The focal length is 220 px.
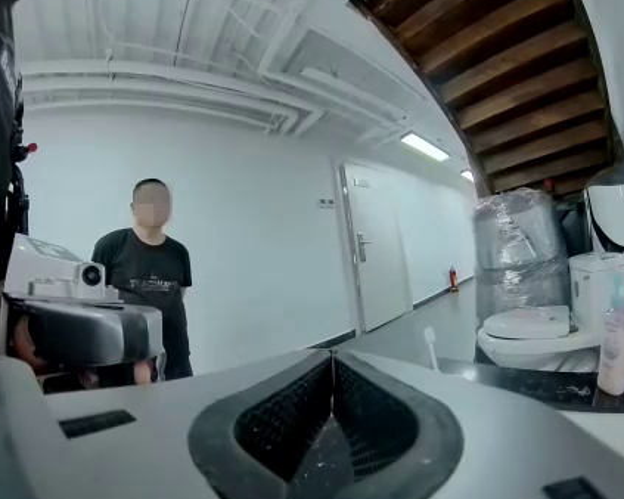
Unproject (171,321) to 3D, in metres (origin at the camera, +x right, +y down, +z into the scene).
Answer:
(-0.638, 0.322, 0.910)

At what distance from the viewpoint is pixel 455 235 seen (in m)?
3.658

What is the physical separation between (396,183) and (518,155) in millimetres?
1707

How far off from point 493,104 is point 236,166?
7.128 ft

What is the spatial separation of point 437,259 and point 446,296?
610mm

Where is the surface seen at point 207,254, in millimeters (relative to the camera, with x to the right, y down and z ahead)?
(-834, 42, 1705)

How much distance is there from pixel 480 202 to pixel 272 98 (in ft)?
5.822

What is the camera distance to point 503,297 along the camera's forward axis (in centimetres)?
101.0

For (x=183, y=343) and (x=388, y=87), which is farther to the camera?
(x=388, y=87)

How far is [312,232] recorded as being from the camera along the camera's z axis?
2212 millimetres

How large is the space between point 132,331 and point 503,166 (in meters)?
2.380

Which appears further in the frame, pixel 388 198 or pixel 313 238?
pixel 388 198

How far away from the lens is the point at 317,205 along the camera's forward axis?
89.90 inches

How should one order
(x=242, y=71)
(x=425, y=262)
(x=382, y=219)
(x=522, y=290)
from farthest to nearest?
(x=425, y=262) → (x=382, y=219) → (x=242, y=71) → (x=522, y=290)

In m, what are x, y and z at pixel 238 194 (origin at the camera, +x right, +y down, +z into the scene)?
(-0.648, -0.480, 1.885)

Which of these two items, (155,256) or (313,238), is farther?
(313,238)

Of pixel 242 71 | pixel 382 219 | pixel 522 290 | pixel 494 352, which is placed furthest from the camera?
pixel 382 219

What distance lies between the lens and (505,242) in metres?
1.005

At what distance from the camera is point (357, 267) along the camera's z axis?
7.961 feet

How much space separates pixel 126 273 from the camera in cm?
80.4

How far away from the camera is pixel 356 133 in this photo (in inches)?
103.44

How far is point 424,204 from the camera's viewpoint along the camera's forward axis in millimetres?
3253

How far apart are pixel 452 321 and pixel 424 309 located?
0.515 metres
